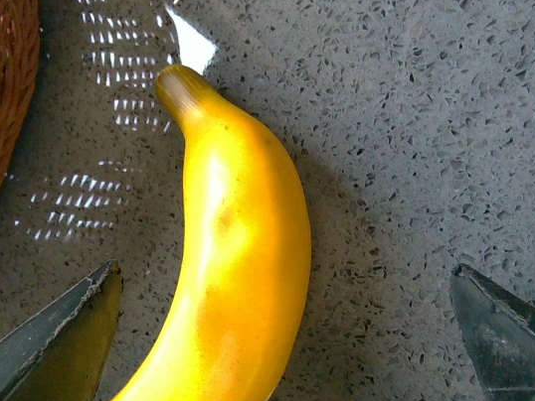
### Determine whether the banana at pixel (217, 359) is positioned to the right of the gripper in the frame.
no

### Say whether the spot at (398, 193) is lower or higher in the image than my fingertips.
higher

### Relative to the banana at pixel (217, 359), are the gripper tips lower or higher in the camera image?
higher

